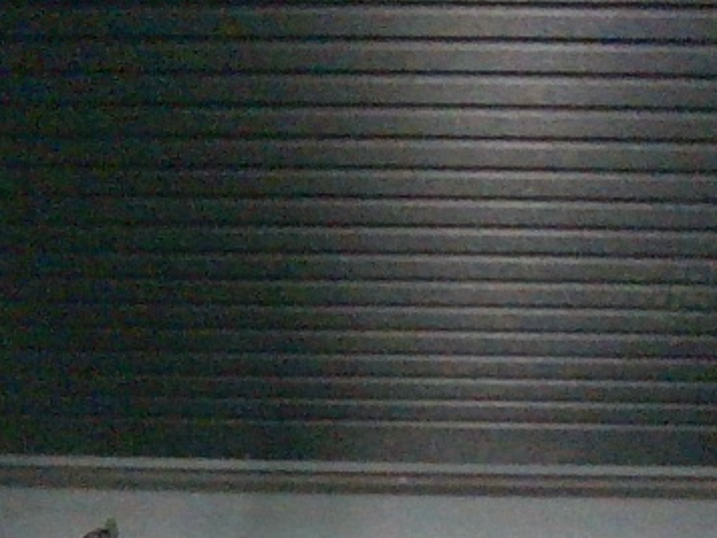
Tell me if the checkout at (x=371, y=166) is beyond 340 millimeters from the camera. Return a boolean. True
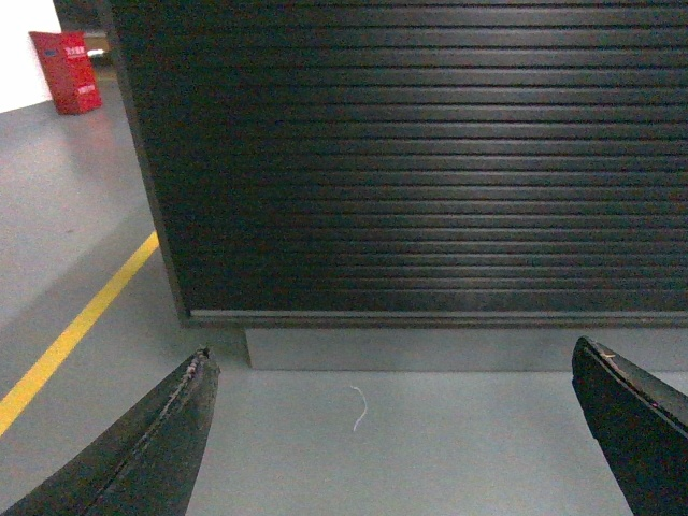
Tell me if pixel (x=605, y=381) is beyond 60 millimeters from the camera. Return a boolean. True
